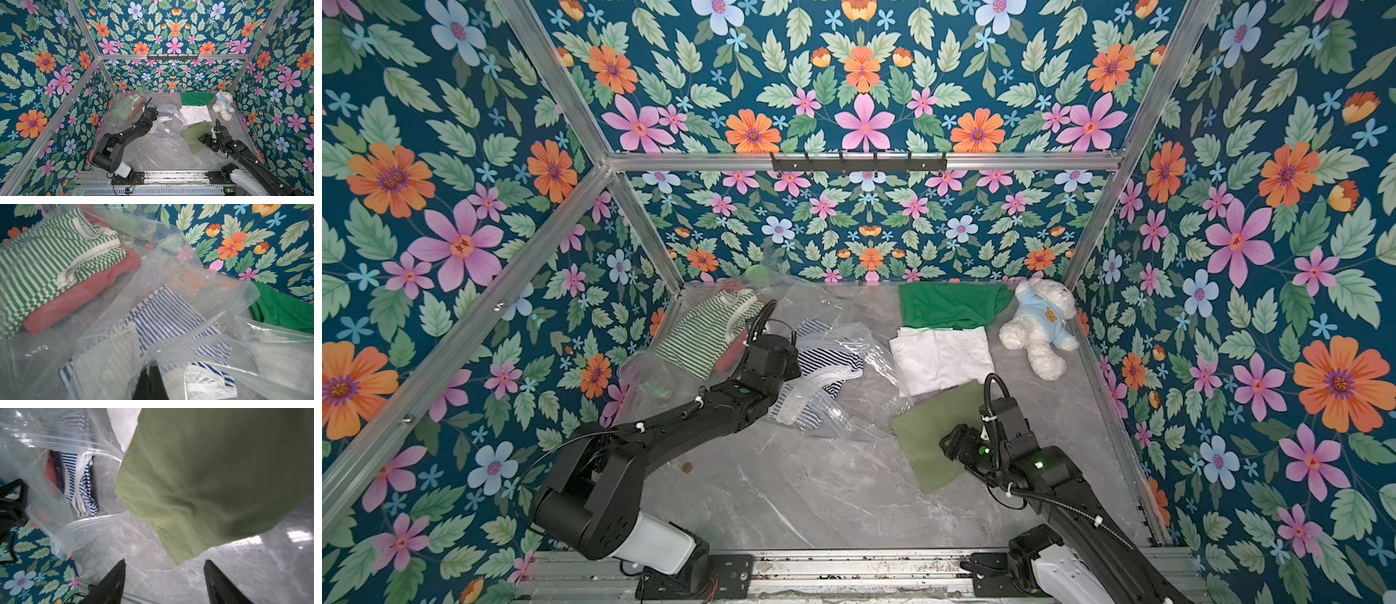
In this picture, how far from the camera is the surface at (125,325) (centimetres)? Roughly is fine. 22 centimeters
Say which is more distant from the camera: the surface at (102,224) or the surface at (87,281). the surface at (102,224)
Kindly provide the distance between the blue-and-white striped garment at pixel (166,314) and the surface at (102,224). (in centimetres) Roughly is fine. 26 centimeters
